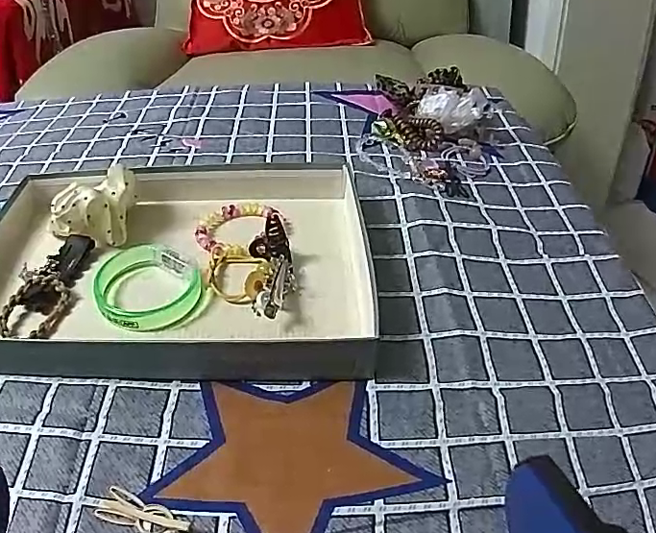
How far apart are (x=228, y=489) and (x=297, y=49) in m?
1.059

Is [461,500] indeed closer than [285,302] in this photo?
Yes

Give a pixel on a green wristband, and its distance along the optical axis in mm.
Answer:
(146,294), 402 mm

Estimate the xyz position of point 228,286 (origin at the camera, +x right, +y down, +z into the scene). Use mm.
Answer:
(-70, 14, 412)

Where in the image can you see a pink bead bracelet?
(226, 214)

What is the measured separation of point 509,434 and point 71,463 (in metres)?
0.251

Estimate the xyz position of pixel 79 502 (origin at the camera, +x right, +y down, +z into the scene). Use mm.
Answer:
(-129, 124, 273)

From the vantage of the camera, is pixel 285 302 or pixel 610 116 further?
pixel 610 116

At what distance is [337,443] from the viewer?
0.318m

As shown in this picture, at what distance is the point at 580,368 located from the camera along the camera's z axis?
1.205ft

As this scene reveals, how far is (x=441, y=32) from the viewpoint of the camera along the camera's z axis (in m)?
1.347

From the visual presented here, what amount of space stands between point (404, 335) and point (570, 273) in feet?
0.537

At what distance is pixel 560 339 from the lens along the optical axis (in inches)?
15.38

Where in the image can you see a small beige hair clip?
[146, 515]

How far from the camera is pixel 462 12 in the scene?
135.9 cm

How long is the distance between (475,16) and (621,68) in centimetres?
40.1

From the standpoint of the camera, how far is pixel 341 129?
63.2 cm

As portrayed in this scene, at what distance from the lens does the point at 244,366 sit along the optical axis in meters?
0.339

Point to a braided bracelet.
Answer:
[31, 302]

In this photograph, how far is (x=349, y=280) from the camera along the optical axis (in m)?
0.428

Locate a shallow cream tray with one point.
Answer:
[349, 254]
